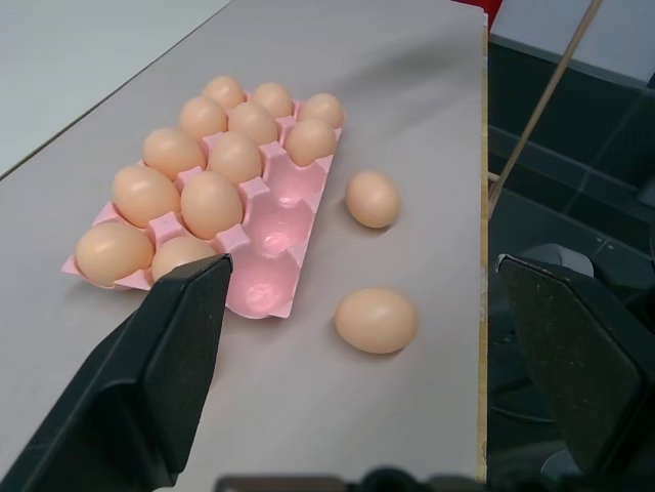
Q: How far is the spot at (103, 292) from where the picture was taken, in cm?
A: 24.9 cm
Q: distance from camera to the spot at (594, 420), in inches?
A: 2.7 in
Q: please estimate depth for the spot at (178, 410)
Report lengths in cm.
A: 6.9 cm
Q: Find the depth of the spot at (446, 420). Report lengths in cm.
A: 21.7 cm
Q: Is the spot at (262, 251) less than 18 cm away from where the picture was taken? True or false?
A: False
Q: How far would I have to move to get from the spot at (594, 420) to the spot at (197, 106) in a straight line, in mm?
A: 324 mm
